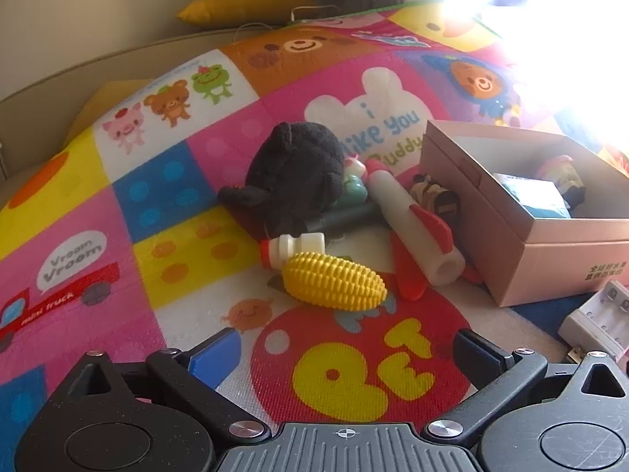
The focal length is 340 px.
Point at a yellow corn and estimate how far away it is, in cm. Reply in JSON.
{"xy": [315, 278], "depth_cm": 19.9}
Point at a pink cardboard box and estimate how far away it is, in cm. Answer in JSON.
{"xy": [618, 235], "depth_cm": 18.3}
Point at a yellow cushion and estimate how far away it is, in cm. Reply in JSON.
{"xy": [227, 7], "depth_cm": 72.8}
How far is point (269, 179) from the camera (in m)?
0.238
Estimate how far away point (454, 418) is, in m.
0.065
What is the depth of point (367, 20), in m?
0.585
